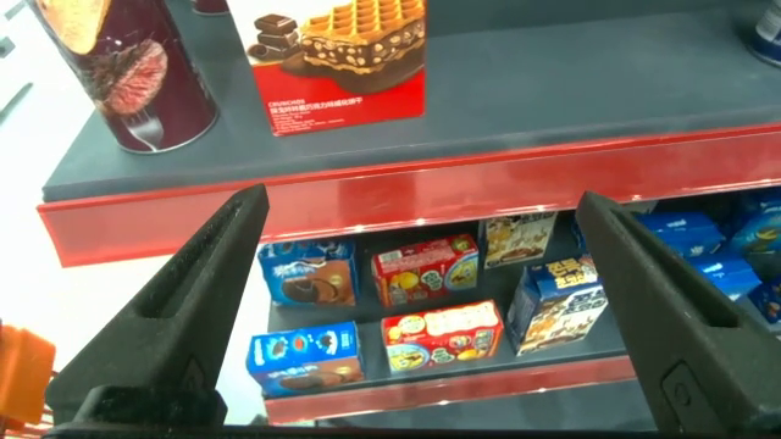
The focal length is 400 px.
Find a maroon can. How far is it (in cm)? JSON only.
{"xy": [115, 35], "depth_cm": 18.5}
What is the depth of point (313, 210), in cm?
22.4
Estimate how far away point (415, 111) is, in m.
0.233
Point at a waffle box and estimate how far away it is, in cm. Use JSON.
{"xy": [334, 50], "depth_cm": 20.1}
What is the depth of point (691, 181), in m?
0.226
